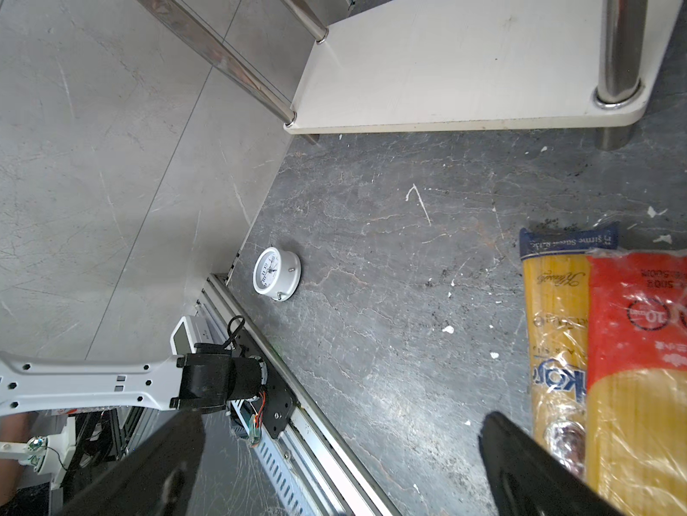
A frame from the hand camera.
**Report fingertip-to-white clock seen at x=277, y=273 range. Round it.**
16 in

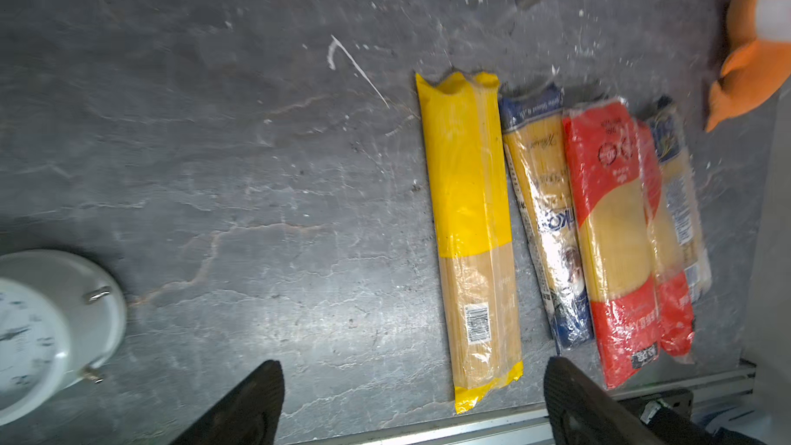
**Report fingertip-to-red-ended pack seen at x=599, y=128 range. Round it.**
12 in

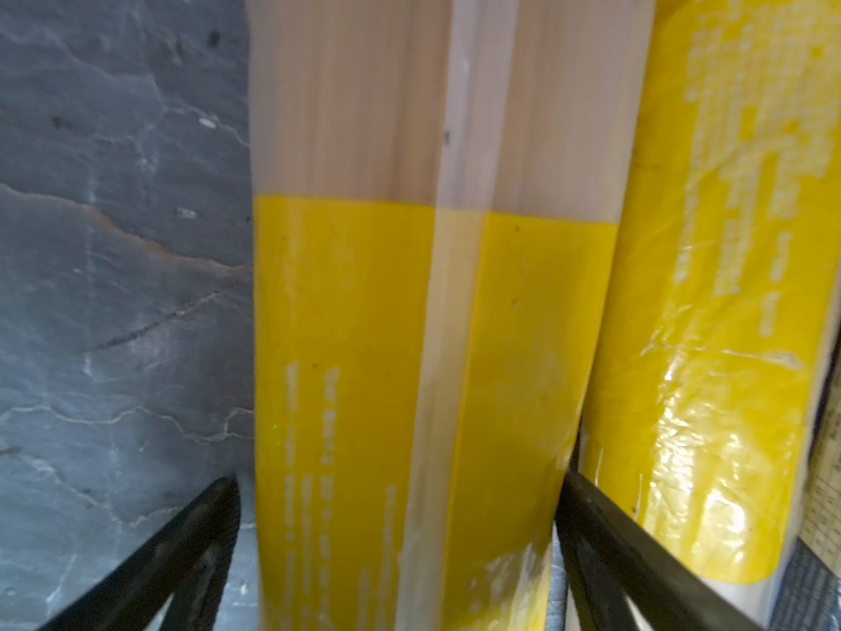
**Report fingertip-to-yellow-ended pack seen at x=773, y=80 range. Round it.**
5 in

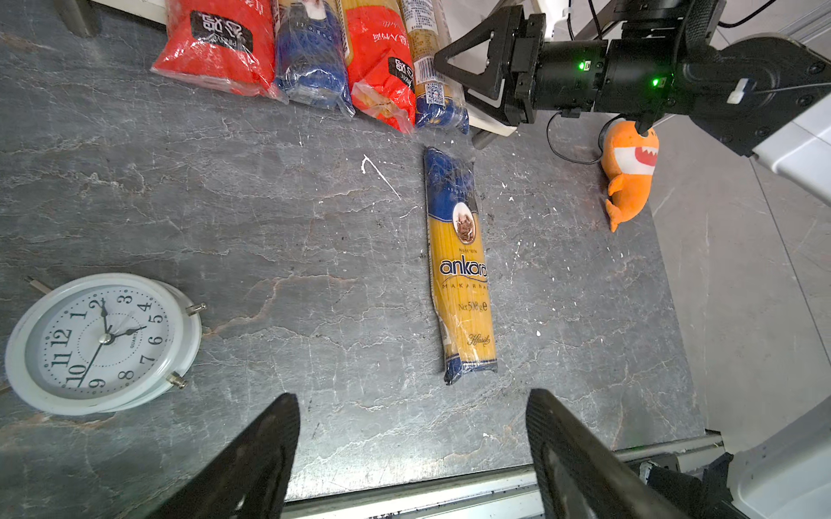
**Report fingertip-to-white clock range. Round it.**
9 in

